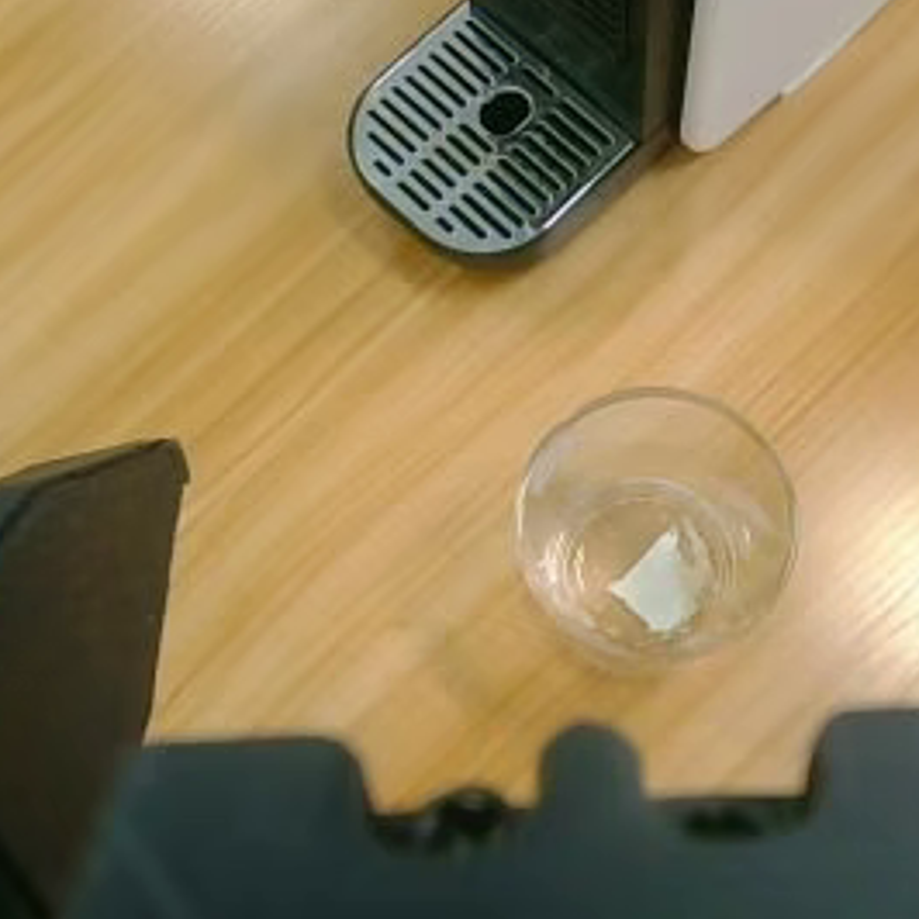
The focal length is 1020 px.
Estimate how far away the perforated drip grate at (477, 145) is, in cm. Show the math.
True span ≈ 7.3 cm
Edges: (405, 217), (552, 71)
Span in pixels = √((552 - 405)² + (217 - 71)²) = 207 px
Distance = focal length · true span / span in pixels = 1020 · 7.3 / 207 = 36.0 cm
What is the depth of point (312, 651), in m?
0.336
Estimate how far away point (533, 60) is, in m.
0.355
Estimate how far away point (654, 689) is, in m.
0.331
